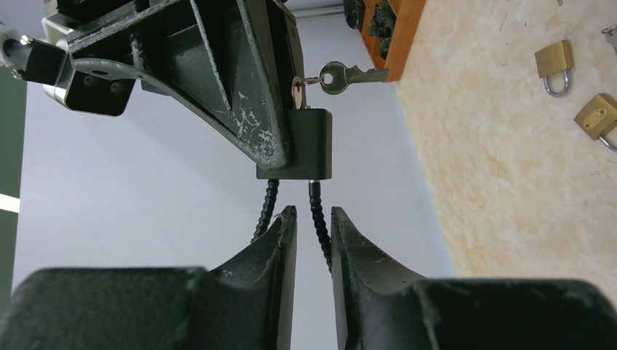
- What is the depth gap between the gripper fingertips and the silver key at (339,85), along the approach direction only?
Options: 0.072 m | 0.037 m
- 0.037 m
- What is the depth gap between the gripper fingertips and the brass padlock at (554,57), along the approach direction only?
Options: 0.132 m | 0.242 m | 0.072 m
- 0.242 m
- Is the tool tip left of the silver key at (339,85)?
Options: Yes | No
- Yes
